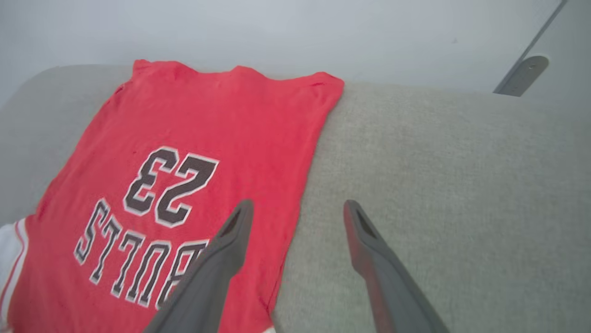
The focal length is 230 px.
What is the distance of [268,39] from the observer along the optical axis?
42.4 cm

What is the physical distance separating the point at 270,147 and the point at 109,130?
245mm

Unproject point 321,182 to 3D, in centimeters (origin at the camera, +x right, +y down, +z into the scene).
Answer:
(2.9, 1.8, 23.8)

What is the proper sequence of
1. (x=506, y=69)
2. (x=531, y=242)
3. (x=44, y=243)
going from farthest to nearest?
1. (x=506, y=69)
2. (x=44, y=243)
3. (x=531, y=242)

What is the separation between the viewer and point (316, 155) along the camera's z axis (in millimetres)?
254

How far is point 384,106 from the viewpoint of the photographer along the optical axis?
0.911 feet

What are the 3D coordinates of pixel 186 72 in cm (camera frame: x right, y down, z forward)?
(-17.2, -14.9, 36.2)

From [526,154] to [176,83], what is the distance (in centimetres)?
45.9

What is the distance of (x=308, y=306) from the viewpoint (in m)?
0.193

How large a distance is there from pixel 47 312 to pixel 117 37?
1.812 feet

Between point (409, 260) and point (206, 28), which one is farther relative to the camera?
point (206, 28)

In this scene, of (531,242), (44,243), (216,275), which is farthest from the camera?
(44,243)

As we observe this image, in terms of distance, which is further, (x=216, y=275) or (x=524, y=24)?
(x=524, y=24)

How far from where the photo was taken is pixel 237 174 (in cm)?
25.5

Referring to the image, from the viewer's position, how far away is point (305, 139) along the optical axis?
0.265m

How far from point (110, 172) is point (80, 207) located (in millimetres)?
53

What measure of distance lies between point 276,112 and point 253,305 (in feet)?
0.696

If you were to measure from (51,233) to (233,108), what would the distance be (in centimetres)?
27.0

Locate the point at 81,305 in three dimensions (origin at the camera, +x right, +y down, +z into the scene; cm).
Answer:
(-22.1, 14.5, 22.6)

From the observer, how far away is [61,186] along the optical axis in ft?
0.951

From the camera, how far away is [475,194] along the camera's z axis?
0.217 meters

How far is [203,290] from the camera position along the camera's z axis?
0.213ft

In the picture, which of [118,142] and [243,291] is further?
[118,142]
